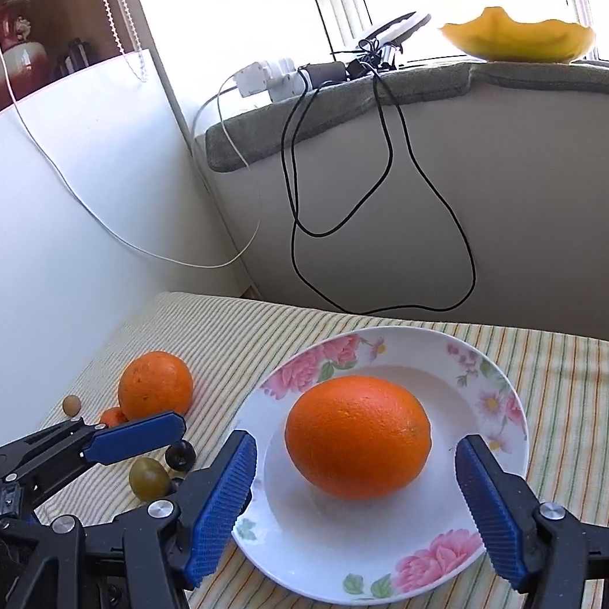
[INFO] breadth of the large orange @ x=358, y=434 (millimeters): 72
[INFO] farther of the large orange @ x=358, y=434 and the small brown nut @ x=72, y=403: small brown nut
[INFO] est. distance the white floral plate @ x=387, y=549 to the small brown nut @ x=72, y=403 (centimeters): 39.5
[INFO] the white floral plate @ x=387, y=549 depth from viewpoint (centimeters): 15.5
